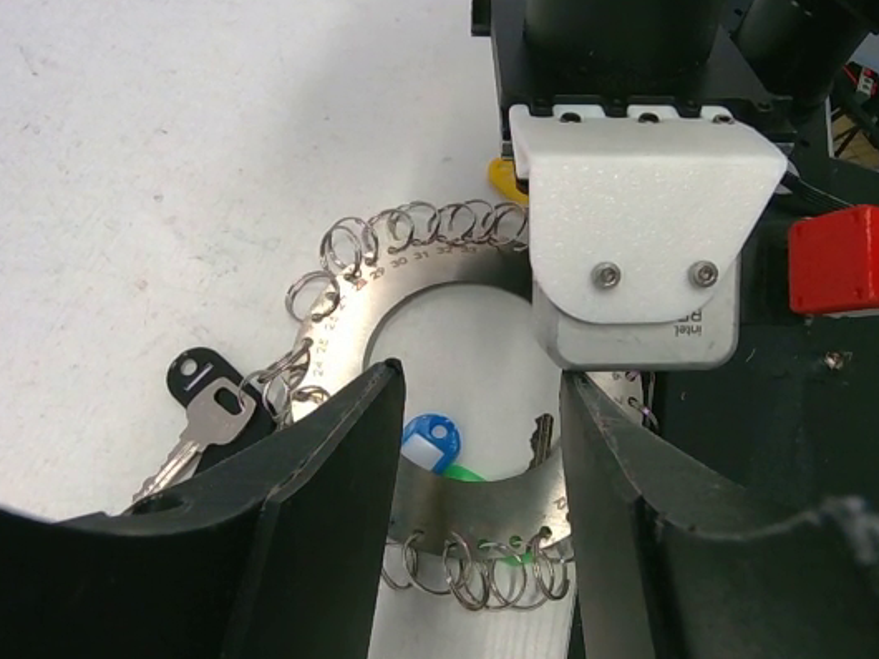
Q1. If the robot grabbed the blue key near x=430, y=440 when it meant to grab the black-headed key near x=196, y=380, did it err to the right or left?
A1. right

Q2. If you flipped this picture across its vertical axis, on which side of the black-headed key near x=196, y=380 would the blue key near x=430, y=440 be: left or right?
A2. left

